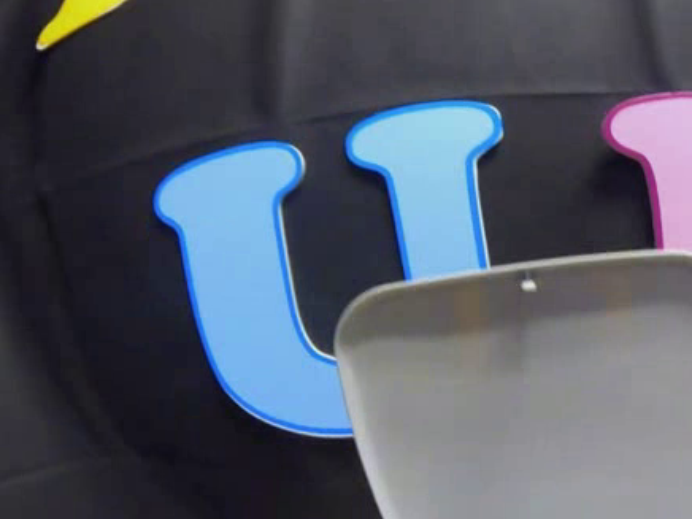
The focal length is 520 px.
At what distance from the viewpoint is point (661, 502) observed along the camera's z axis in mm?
192

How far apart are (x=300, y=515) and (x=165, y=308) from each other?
29.1 cm

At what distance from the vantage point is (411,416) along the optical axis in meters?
0.238

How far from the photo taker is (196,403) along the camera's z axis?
1.719ft

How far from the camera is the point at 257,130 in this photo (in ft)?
1.524

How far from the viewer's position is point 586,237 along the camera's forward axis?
0.370 m

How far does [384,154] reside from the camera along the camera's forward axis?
0.423 m

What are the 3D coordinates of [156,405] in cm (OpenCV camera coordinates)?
(-23.5, 17.4, 54.9)

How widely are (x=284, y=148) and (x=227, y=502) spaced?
447mm

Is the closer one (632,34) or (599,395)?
(599,395)

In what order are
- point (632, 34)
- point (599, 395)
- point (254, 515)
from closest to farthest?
point (599, 395), point (632, 34), point (254, 515)

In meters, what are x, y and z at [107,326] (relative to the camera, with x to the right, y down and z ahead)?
(-0.292, 0.071, 0.555)

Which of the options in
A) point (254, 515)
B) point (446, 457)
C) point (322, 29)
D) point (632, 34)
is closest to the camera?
point (446, 457)

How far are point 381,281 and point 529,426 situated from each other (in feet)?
0.769

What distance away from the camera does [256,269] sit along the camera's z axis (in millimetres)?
468

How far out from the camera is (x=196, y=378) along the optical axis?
1.695 ft

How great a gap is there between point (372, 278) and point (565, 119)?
22.0 cm

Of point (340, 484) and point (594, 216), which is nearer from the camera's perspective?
point (594, 216)

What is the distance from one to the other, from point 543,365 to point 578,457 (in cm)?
5.9

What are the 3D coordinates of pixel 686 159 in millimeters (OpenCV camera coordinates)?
(257, -103, 330)

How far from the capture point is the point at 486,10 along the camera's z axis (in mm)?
389

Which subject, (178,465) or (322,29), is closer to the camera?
(322,29)

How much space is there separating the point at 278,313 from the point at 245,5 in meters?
0.362
